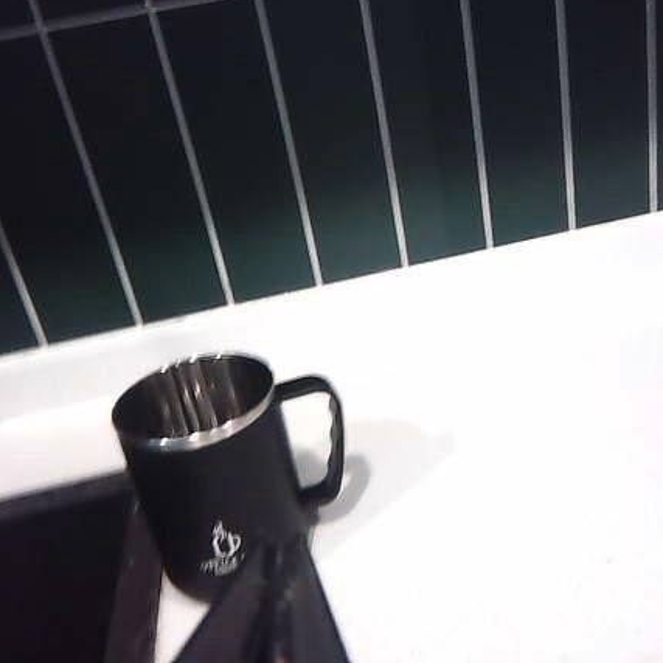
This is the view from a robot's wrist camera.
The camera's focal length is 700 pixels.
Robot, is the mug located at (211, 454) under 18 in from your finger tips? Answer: Yes.
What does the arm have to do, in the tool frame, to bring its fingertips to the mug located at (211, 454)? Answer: Left: 2.4 in, then down: 6.2 in, then forward: 7.0 in.
